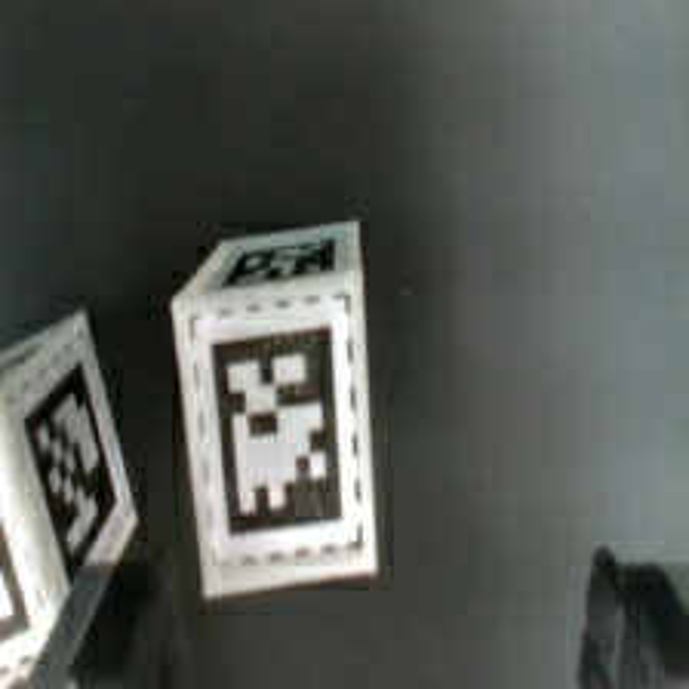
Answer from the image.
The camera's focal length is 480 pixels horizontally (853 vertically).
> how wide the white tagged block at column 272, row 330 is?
1.2in
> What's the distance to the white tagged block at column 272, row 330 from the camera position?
3.2in
